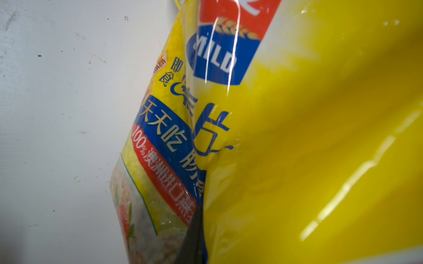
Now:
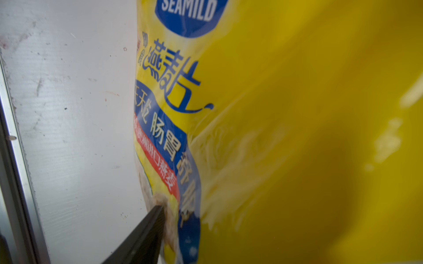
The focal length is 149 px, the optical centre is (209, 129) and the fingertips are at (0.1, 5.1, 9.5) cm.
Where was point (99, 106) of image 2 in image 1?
[81, 67]
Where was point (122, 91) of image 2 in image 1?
[112, 61]
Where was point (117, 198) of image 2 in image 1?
[75, 163]
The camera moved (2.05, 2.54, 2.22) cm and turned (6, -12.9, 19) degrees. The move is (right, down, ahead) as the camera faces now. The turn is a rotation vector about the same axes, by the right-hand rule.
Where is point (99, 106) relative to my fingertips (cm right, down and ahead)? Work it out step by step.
Match in image 1: (81, 67)
Lens distortion: small
With the camera's turn undone = (81, 67) rotated by (-6, 12.9, -19) degrees = (124, 124)
Shift in x = 124 - 99 = 25 px
Pixels from centre = 124 - 209 = -85 px
Depth = (focal length × move right - pixels from centre × move ahead) / shift = (149 × 2.05 - (-85) × 2.22) / 25 = (305.45 - (-188.7)) / 25 = 494.15 / 25 = 19.8 cm
Right of the camera ≈ -14.6 cm
Down from the camera ≈ -2.8 cm
From the fingertips = (right, down, depth) - fingertips = (-14.6, -2.8, 19.8) - (0.1, 5.1, 9.5) = (-14.7, -7.9, 10.3) cm
Between the fingers? no
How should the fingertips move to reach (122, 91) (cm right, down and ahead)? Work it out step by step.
Match in image 1: (112, 61)
Lens distortion: small
With the camera's turn undone = (112, 61) rotated by (-6, 12.9, -19) degrees = (144, 110)
Shift in x = 144 - 122 = 22 px
Pixels from centre = 144 - 209 = -65 px
Depth = (focal length × move right - pixels from centre × move ahead) / shift = (149 × 2.05 - (-65) × 2.22) / 22 = (305.45 - (-144.3)) / 22 = 449.75 / 22 = 20.4 cm
Right of the camera ≈ -11.9 cm
Down from the camera ≈ -4.9 cm
From the fingertips = (right, down, depth) - fingertips = (-11.9, -4.9, 20.4) - (0.1, 5.1, 9.5) = (-12.0, -10.0, 10.9) cm
Between the fingers? no
